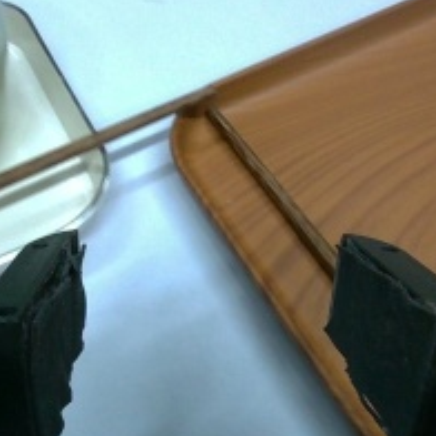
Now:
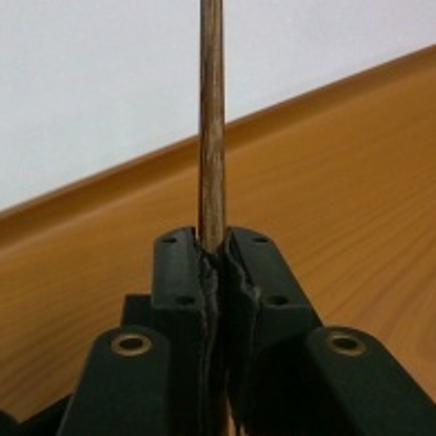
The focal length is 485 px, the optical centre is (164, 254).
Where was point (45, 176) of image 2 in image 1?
[301, 36]
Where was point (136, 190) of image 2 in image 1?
[385, 38]
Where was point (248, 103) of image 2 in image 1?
out of view
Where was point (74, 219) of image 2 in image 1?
[334, 62]
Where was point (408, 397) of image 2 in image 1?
on the gripper
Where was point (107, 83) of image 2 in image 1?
out of view
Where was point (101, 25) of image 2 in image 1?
out of view
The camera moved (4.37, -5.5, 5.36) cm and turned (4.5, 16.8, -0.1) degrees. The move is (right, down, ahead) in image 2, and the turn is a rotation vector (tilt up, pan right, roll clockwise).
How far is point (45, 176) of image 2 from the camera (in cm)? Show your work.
In image 1: (301, 36)
Lens distortion: small
Without the rotation = (301, 36) rotated by (-4.5, -16.8, 0.1) degrees = (154, 88)
Shift in x = 154 - 45 = 109 px
Pixels from centre = 154 - 164 = -10 px
Depth = (focal length · move right - pixels from centre · move ahead) / shift = (485 · 4.37 - (-10) · 5.36) / 109 = (2119.45 - (-53.6)) / 109 = 2173.05 / 109 = 19.9 cm
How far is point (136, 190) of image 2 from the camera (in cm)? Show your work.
In image 1: (385, 38)
Lens distortion: small
Without the rotation = (385, 38) rotated by (-4.5, -16.8, 0.1) degrees = (226, 98)
Shift in y = 98 - 190 = -92 px
Pixels from centre = 98 - 254 = -156 px
Depth = (focal length · move down - pixels from centre · move ahead) / shift = (485 · (-5.5) - (-156) · 5.36) / (-92) = (-2667.5 - (-836.16)) / (-92) = -1831.34 / (-92) = 19.9 cm
